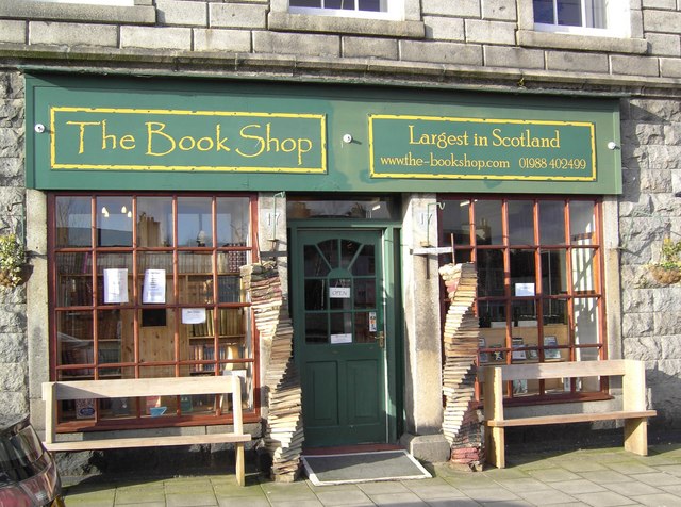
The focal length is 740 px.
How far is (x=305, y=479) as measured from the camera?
7047 mm

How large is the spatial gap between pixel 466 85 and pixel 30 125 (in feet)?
14.7

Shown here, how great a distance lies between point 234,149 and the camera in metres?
7.39

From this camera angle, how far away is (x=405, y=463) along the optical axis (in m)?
7.36

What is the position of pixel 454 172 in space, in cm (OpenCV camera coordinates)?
(124, -88, 796)

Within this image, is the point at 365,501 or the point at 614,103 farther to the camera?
the point at 614,103

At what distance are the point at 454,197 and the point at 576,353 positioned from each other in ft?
7.53

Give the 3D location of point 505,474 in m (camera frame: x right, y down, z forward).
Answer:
(1.64, 2.18, 7.29)

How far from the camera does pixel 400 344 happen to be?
802cm

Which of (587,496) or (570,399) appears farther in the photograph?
(570,399)

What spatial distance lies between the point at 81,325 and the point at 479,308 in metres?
4.19

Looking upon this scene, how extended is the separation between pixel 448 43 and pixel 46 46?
4155mm

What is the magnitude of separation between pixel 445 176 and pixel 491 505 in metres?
3.40

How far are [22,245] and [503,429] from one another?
198 inches

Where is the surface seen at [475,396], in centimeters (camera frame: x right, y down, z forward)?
(147, 157, 806)

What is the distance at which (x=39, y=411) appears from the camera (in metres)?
6.95

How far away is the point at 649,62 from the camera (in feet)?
28.6

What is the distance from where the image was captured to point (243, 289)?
24.8 ft

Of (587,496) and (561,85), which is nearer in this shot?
(587,496)

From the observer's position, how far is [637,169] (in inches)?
339

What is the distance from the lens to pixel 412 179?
7820 millimetres
